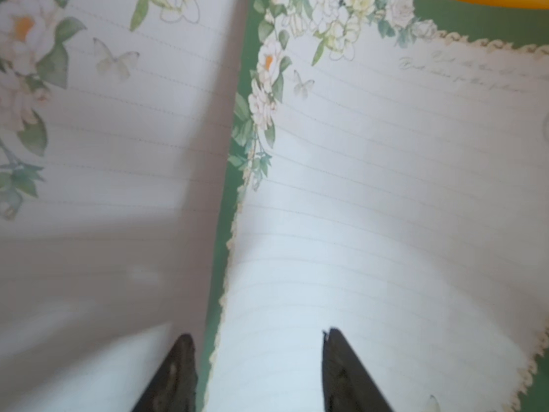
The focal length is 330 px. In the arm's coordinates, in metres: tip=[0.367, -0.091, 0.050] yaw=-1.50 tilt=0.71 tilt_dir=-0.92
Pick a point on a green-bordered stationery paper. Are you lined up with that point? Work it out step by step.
Green-bordered stationery paper: at (448, 144)
Where the gripper would land if lowered straight down: (219, 306)
Offset right in the picture ~ 0.086 m
Offset up in the picture ~ 0.050 m
Picture right, in the arm's axes = (cos(yaw), sin(yaw)) = (cos(-1.50), sin(-1.50)) = (0.071, -0.997)
Picture up, in the arm's axes = (-sin(yaw), cos(yaw)) = (0.997, 0.071)
Move = offset right * picture right + offset up * picture up = 0.086 * (0.071, -0.997) + 0.050 * (0.997, 0.071) = (0.056, -0.082) m
Goal = tip + move = (0.367, -0.091) + (0.056, -0.082) = (0.423, -0.173) m
Distance to move = sqrt(0.056**2 + (-0.082)**2) = 0.099 m
Lined up (within 0.02 m)? 0.099 >= 0.02, so no
